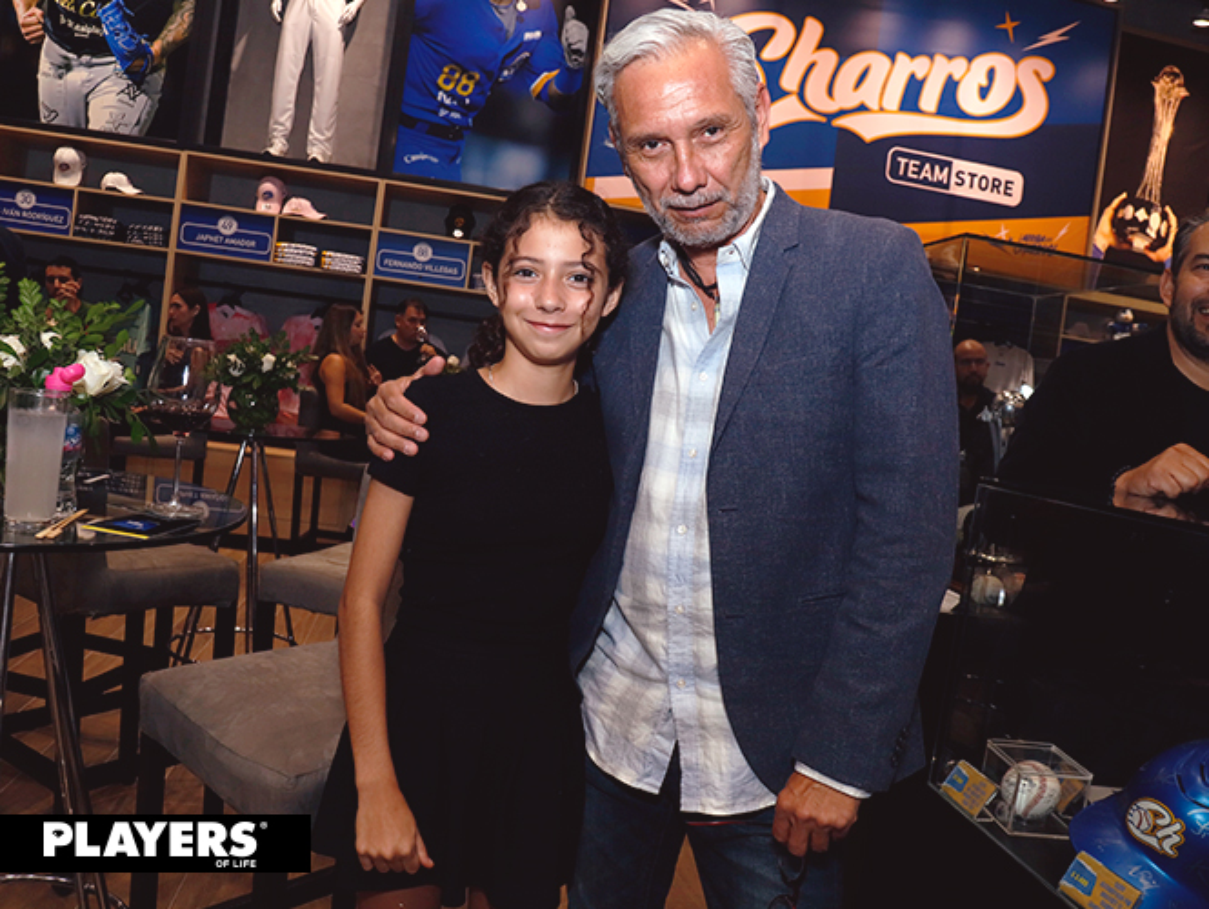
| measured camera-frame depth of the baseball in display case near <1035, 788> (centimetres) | 112.1 |
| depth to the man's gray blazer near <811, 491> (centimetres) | 109.4 |
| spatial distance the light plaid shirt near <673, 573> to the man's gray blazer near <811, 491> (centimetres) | 15.4 |
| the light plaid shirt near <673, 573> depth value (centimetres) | 114.0 |
